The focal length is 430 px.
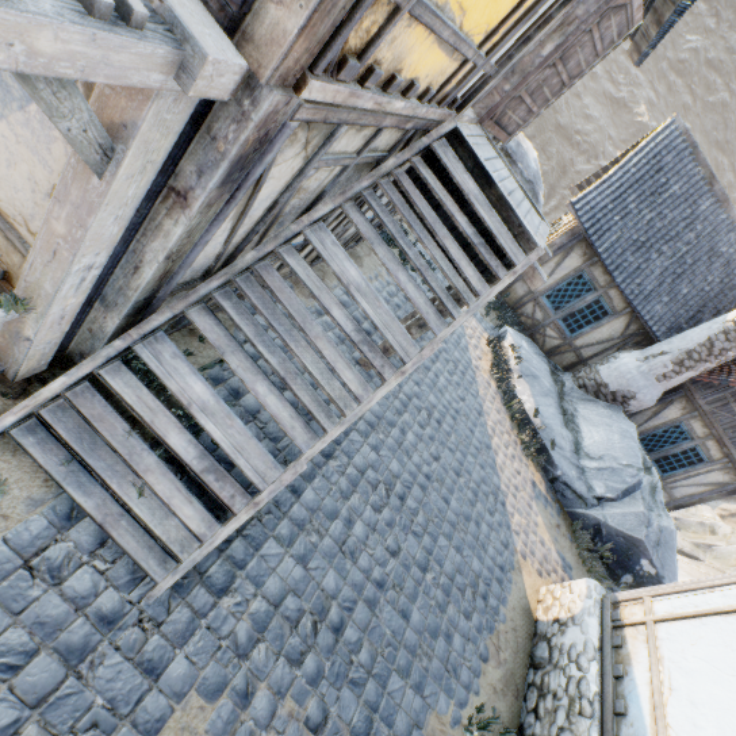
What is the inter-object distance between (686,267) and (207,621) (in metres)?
13.8

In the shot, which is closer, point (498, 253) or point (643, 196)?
point (498, 253)

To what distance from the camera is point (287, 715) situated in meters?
3.62

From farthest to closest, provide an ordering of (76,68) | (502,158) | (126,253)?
(502,158)
(126,253)
(76,68)

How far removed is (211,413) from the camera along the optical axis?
3694 mm

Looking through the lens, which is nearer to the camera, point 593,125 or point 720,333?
point 720,333

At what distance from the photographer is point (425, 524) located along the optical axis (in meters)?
6.04

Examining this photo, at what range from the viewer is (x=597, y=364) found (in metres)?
12.2

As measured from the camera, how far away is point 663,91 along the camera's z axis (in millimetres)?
66594

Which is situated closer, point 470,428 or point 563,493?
point 470,428

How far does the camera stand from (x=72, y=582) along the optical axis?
3.10 meters

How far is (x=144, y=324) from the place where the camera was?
3569 mm

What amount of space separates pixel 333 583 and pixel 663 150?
13.5m

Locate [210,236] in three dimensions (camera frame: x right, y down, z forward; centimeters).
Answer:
(-111, -92, 312)

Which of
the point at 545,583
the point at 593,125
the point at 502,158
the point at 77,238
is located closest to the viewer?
the point at 77,238

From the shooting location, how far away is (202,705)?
3.25 m

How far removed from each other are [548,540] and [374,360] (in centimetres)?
648

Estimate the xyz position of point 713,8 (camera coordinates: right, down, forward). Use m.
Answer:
(62.05, -64.25, 78.06)

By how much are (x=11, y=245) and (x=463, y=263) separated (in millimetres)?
3956

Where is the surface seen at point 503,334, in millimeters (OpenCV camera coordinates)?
(3752, -892, 11848)

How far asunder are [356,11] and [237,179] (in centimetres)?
108

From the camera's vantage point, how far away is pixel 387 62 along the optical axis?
2.86m

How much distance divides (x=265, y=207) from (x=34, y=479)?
2679 millimetres
